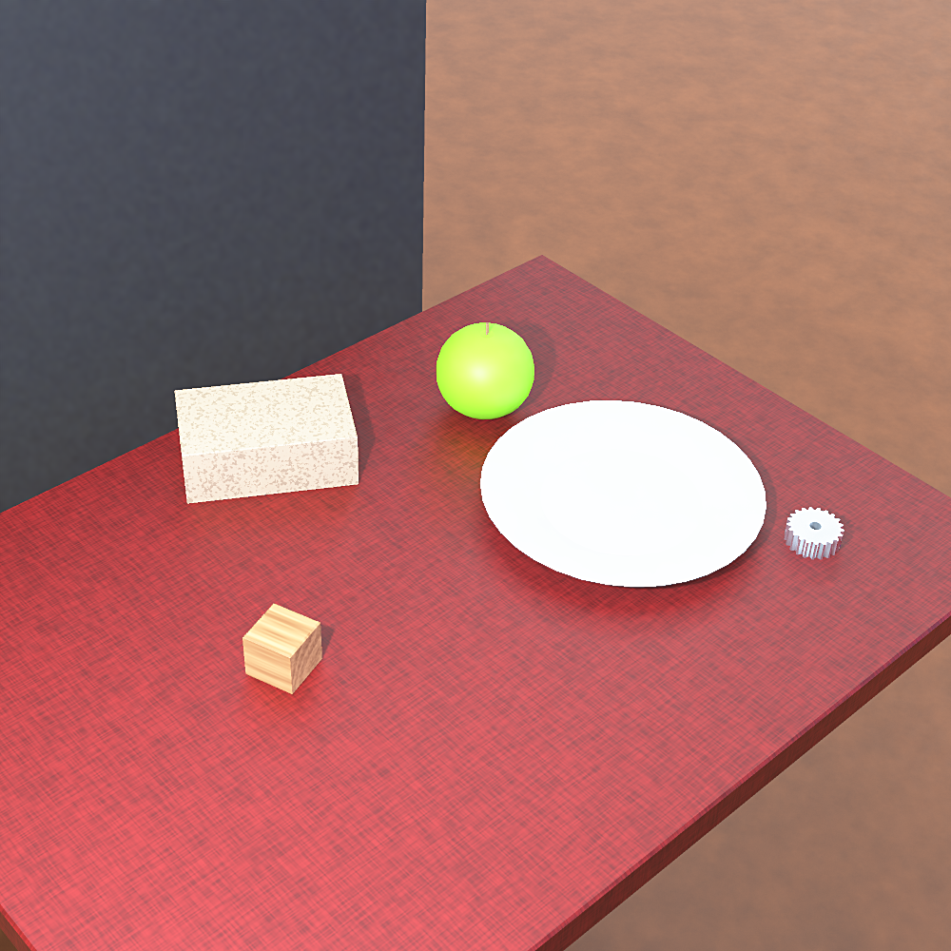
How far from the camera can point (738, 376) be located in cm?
131.5

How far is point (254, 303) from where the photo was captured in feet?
4.869

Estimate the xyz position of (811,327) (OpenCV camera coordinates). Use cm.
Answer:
(54.7, -24.1, 254.4)

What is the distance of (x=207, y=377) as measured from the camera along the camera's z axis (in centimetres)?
149.1

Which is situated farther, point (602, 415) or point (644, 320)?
point (644, 320)

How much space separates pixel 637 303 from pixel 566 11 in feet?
3.777

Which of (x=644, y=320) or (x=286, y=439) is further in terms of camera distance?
(x=644, y=320)

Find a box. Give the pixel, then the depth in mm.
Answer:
(266,437), 1157 mm

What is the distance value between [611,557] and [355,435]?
8.31 inches

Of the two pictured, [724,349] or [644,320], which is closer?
[644,320]

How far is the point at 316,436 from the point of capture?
115.9 centimetres

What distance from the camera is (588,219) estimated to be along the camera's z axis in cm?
278.2

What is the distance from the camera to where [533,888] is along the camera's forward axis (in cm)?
91.8

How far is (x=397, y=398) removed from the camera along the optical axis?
1276 millimetres

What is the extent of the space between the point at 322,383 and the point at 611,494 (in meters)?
0.239

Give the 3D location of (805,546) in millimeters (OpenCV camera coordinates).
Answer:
(241, 52, 1141)

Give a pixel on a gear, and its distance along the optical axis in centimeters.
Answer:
(813, 533), 114.3 centimeters

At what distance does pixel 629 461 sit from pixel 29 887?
1.804ft

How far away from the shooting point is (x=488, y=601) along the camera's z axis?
1.100m
